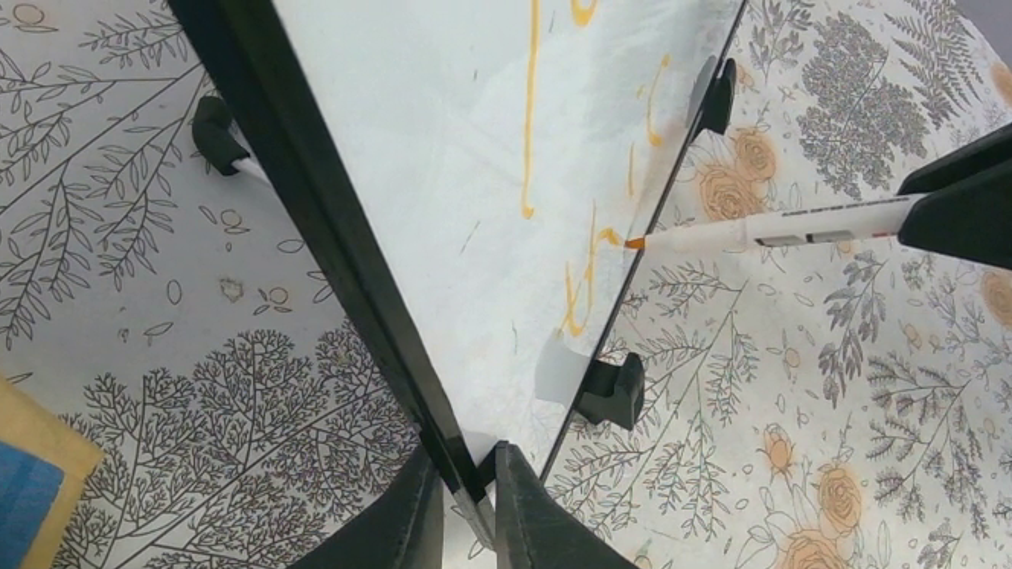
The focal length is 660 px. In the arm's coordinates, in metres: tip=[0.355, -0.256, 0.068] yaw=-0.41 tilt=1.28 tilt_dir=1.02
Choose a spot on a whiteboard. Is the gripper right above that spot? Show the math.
Whiteboard: at (503, 106)
Where the gripper would land: (472, 455)
Offset right in the picture ≈ -0.027 m (measured parallel to the ground, though from here the point appears right of the landing spot)
Offset up in the picture ≈ 0.029 m
Picture right, in the arm's axes = (cos(yaw), sin(yaw)) = (cos(-0.41), sin(-0.41)) = (0.917, -0.399)
Picture up, in the arm's axes = (-sin(yaw), cos(yaw)) = (0.399, 0.917)
Move = offset right × picture right + offset up × picture up = -0.027 × (0.917, -0.399) + 0.029 × (0.399, 0.917) = (-0.013, 0.037) m
Target = tip + move = (0.355, -0.256) + (-0.013, 0.037) = (0.342, -0.219) m
Length of the move = √((-0.013)² + 0.037²) = 0.039 m
Lined up (within 0.02 m)? 0.039 ≥ 0.02, so no
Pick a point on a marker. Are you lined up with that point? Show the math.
Marker: at (866, 220)
Where the gripper would land: (472, 455)
Offset right in the picture ≈ 0.096 m
Offset up in the picture ≈ 0.063 m
Picture right, in the arm's axes = (cos(yaw), sin(yaw)) = (cos(-0.41), sin(-0.41)) = (0.917, -0.399)
Picture up, in the arm's axes = (-sin(yaw), cos(yaw)) = (0.399, 0.917)
Move = offset right × picture right + offset up × picture up = 0.096 × (0.917, -0.399) + 0.063 × (0.399, 0.917) = (0.113, 0.019) m
Target = tip + move = (0.355, -0.256) + (0.113, 0.019) = (0.468, -0.237) m
Length of the move = √(0.113² + 0.019²) = 0.115 m
Lined up (within 0.02 m)? 0.115 ≥ 0.02, so no
